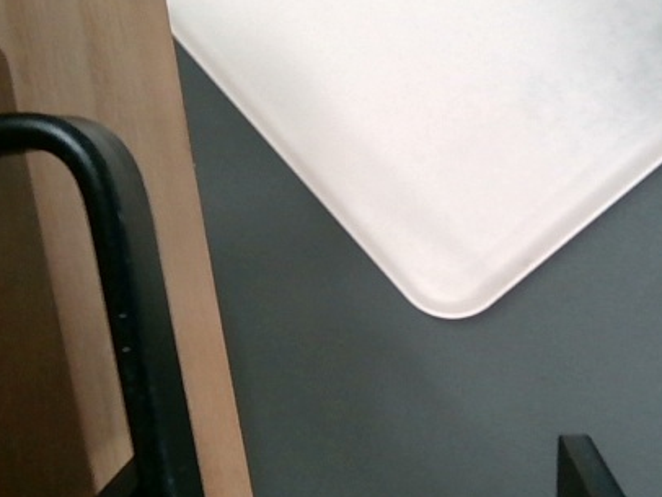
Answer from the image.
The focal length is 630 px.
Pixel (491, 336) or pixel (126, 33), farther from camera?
pixel (491, 336)
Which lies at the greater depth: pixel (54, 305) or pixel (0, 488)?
pixel (54, 305)
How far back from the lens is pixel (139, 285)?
around 12.2 cm
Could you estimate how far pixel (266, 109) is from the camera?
around 39.0 cm
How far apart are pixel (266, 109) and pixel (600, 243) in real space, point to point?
around 21.7 cm
